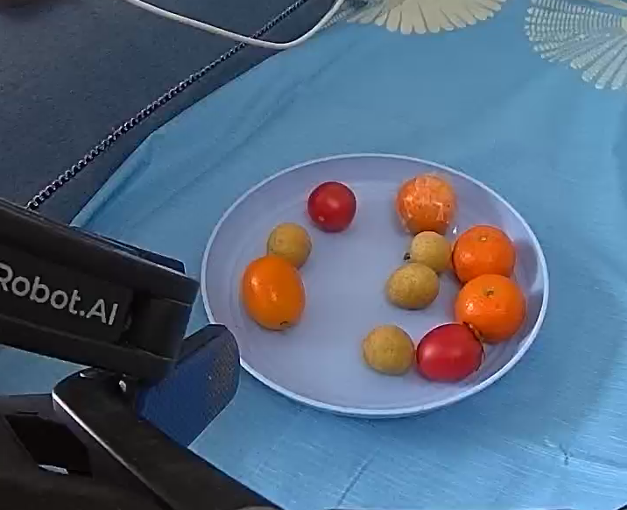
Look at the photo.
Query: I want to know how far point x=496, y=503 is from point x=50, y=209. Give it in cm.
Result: approximately 32.5 cm
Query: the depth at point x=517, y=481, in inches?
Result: approximately 11.7 in
